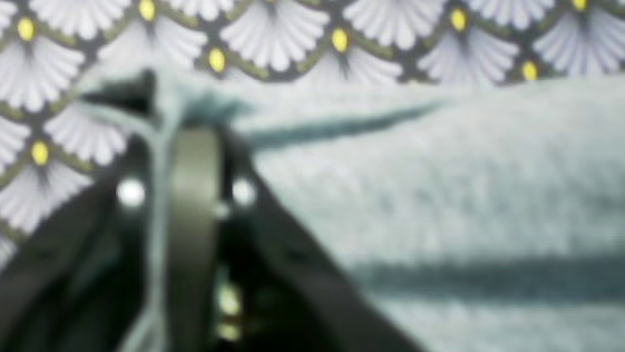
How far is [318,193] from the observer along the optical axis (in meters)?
0.163

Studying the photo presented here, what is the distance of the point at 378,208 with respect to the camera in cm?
16.7

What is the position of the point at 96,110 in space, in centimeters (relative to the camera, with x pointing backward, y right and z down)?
(-17.6, -6.6, -2.0)

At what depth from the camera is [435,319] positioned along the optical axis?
17.3 centimetres

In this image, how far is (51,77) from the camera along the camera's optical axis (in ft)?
0.578

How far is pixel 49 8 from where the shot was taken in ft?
0.588

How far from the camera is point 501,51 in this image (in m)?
0.206

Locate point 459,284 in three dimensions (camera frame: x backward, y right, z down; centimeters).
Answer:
(-17.5, 3.8, 3.0)

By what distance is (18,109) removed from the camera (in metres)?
0.172

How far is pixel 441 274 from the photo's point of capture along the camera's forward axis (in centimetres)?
17.3

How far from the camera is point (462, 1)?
20.6 cm
